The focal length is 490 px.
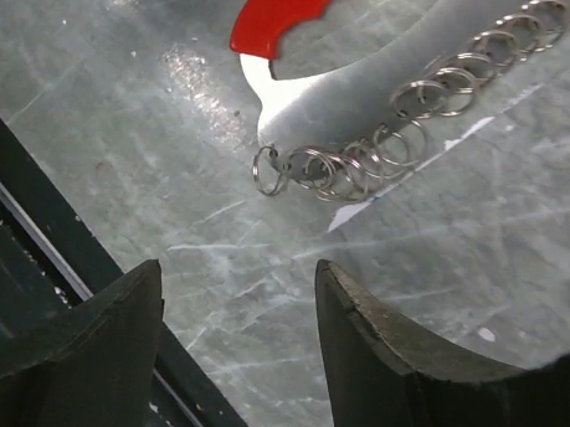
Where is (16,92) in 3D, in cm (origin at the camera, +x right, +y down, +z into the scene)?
(-13.9, -6.3, 24.3)

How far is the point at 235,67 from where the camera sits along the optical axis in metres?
0.224

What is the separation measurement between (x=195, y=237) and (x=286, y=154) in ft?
0.209

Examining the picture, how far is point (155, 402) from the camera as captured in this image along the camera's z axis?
10.83 inches

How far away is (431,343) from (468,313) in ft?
0.535

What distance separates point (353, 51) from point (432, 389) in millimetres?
184

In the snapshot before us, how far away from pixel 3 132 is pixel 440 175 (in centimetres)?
22.5

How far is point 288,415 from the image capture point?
26.5 centimetres

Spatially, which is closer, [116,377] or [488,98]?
[116,377]

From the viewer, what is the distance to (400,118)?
0.713 ft

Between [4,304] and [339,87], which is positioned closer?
[339,87]

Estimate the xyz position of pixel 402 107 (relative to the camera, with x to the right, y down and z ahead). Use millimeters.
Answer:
(51, -46, 217)

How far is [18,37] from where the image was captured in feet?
0.775

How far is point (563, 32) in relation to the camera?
0.660ft

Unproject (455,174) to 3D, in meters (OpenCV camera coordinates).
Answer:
(0.075, -0.017, 0.221)

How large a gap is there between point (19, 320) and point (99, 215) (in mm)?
87

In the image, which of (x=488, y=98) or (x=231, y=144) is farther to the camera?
(x=231, y=144)

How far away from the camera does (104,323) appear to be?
0.093 meters

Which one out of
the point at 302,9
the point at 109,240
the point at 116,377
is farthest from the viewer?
the point at 109,240

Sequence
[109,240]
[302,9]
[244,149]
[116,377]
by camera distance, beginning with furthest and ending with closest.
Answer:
1. [109,240]
2. [244,149]
3. [302,9]
4. [116,377]

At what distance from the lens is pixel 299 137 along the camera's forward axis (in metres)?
0.227

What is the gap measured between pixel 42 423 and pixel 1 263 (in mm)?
240

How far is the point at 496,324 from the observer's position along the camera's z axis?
23.5cm
